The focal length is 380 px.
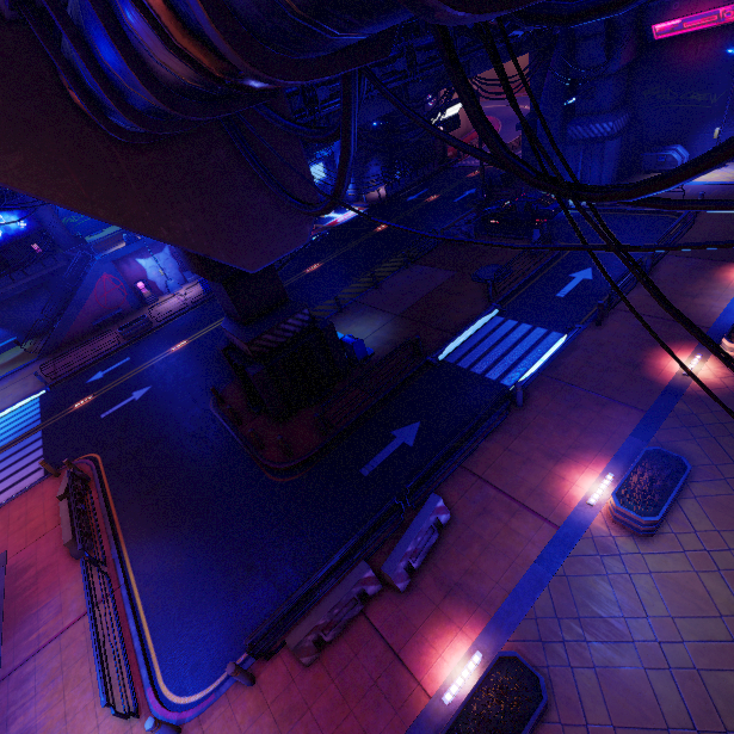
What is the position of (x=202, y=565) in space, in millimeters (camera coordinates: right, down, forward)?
(-5255, 6321, 12032)

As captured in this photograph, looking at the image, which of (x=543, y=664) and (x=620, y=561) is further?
(x=620, y=561)

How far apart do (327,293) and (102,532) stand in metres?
17.4

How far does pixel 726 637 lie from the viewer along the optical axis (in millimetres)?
7515

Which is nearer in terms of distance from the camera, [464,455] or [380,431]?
[464,455]

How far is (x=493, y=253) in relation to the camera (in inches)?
902

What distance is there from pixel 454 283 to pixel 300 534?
15.4 m

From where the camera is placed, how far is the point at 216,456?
15824mm

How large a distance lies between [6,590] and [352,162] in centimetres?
1809

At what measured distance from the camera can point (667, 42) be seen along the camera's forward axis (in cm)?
2299

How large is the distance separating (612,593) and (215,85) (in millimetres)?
11541

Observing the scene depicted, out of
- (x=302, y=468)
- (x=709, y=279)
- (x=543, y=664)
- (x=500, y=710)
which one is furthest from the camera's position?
(x=709, y=279)

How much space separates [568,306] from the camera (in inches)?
684

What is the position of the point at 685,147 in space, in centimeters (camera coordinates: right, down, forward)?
(2047, -1410, 2498)

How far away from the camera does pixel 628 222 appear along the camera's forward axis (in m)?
21.8

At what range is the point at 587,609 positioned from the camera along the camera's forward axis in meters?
8.43

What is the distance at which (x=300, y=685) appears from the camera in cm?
871

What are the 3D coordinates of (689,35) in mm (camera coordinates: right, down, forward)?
(18264, -18803, 22135)

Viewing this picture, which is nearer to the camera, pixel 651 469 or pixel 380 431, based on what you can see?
pixel 651 469

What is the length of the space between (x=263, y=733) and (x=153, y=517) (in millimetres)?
8584

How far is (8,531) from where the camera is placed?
15.3 metres

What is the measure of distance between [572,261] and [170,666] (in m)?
23.2

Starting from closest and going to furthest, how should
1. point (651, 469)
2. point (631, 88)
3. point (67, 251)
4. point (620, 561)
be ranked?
1. point (620, 561)
2. point (651, 469)
3. point (631, 88)
4. point (67, 251)
